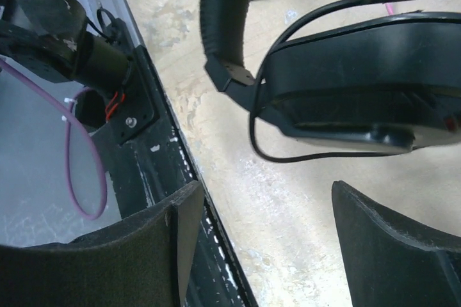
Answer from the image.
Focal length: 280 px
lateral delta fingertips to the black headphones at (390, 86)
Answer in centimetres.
For the black headphones at (390, 86): 3.6cm right.

